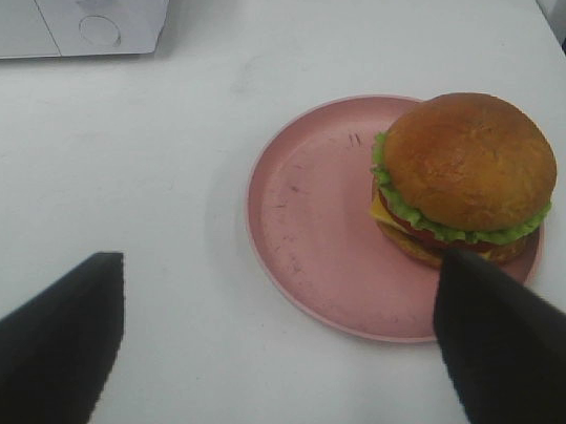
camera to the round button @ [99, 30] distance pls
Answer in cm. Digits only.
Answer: 49.2
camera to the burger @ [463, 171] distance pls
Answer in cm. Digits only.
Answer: 31.8
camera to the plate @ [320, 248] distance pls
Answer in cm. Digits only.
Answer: 38.7
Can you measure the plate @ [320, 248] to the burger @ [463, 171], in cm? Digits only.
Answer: 12.2
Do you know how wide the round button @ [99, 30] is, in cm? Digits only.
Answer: 3.6
